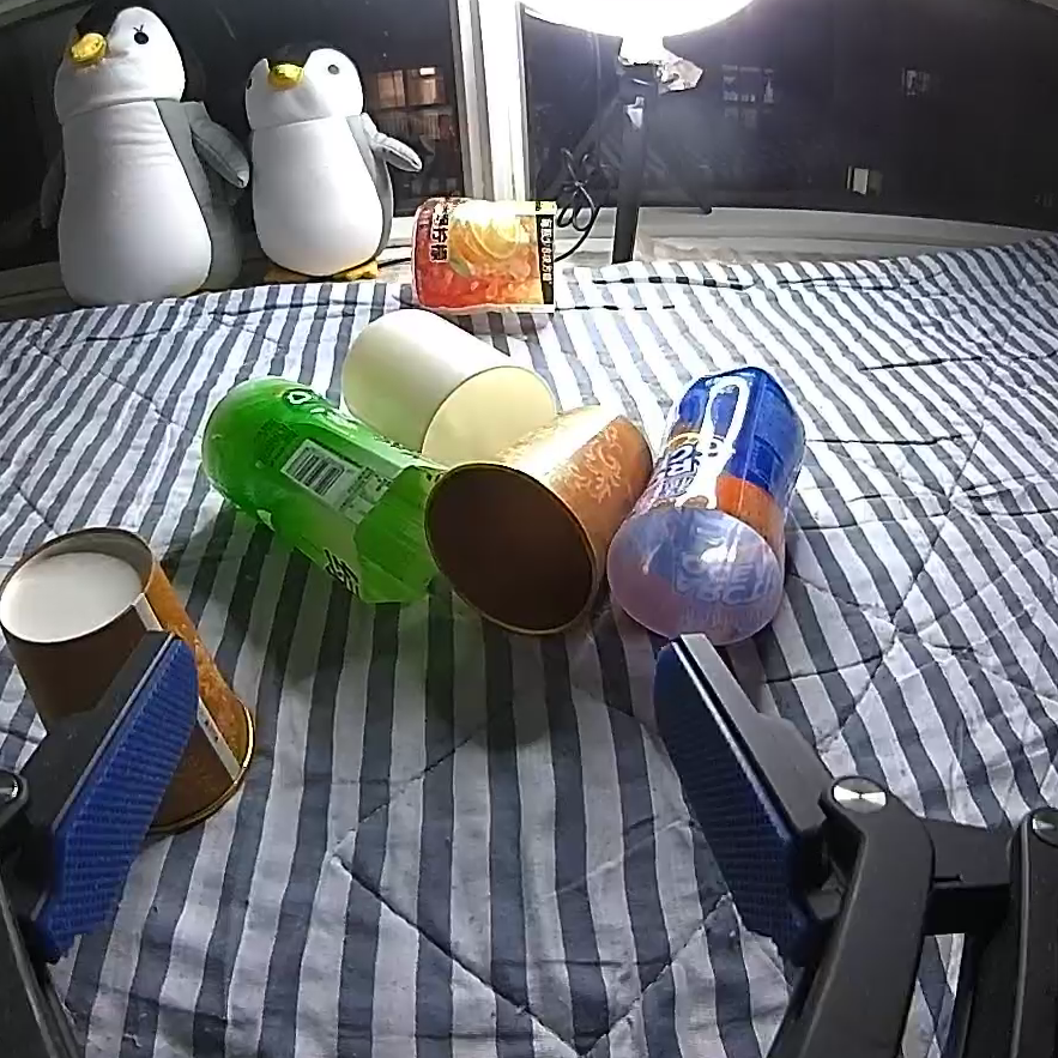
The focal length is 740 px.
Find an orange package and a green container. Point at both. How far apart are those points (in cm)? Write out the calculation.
Orange package: at (476, 251), depth ≈ 48.7 cm
Green container: at (289, 455), depth ≈ 30.5 cm
Offset in the image plane ≈ 16.4 cm
Depth offset = 48.7 - 30.5 = 18.2 cm
Straight-line distance = sqrt(offset in the image plane^2 + depth offset^2) = sqrt(16.4^2 + 18.2^2) = 24.5 cm
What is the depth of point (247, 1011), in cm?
16.0
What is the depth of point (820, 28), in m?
0.583
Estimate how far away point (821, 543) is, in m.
0.302
